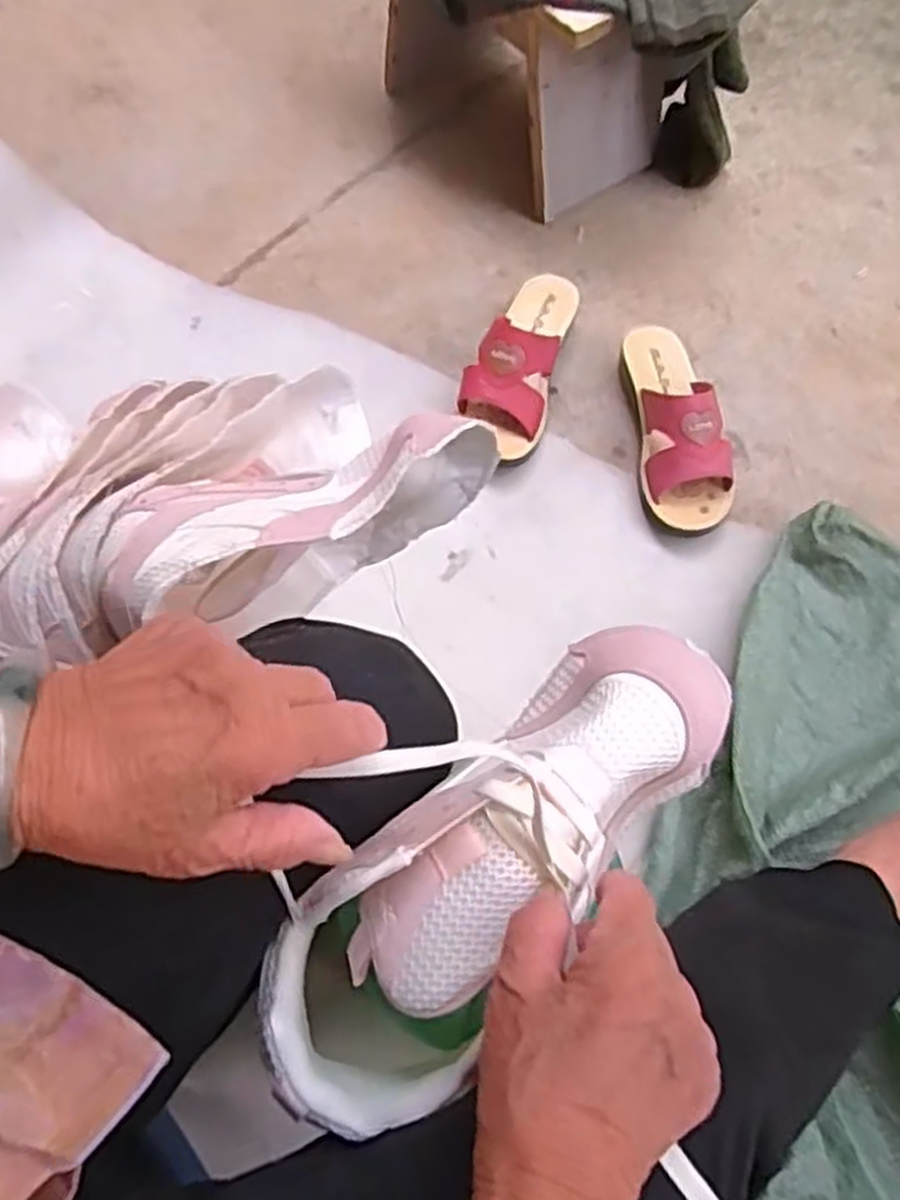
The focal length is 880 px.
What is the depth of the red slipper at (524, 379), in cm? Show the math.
Edges: (553, 274), (501, 463)
Physical span across the line of sight ≈ 19.2 cm
Span in the image = √((553 - 501)² + (463 - 274)²) = 196 px
Distance = focal length × physical span / span in the image = 880 × 19.2 / 196 = 86.2 cm
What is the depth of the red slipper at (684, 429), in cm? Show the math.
Edges: (663, 327), (697, 535)
Physical span across the line of sight ≈ 19.8 cm
Span in the image = √((697 - 663)² + (535 - 327)²) = 211 px
Distance = focal length × physical span / span in the image = 880 × 19.8 / 211 = 82.6 cm
